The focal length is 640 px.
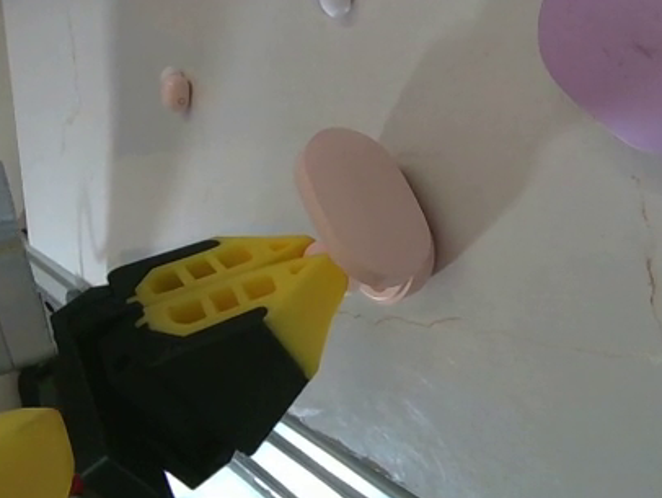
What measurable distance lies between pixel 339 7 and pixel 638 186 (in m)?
0.14

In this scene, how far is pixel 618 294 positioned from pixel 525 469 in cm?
7.7

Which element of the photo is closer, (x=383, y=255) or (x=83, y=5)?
(x=383, y=255)

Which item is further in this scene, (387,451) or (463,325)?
(387,451)

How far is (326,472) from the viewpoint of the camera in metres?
0.33

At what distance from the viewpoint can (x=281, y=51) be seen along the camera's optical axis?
29.7 cm

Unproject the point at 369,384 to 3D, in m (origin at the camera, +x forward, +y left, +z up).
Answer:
(0.288, -0.017, -0.060)

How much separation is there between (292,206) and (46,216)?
0.43m

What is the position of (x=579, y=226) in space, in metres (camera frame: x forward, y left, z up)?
(0.192, -0.076, 0.007)

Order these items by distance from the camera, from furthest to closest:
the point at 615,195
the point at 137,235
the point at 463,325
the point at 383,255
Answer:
the point at 137,235 > the point at 463,325 > the point at 383,255 > the point at 615,195

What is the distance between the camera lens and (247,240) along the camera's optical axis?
232mm

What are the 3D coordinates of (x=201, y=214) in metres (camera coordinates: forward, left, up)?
(0.388, 0.077, 0.021)

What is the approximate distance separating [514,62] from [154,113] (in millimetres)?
278

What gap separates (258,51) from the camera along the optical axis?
31.2 cm

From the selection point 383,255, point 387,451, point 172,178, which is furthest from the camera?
point 172,178

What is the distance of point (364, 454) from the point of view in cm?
30.1

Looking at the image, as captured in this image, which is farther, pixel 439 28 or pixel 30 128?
pixel 30 128

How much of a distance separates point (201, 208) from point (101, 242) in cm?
18.5

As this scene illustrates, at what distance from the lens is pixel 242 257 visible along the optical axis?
23.0 cm

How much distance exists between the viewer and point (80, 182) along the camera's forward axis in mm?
555

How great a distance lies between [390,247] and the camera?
205mm

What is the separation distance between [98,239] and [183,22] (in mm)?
238

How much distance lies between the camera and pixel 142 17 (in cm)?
40.7
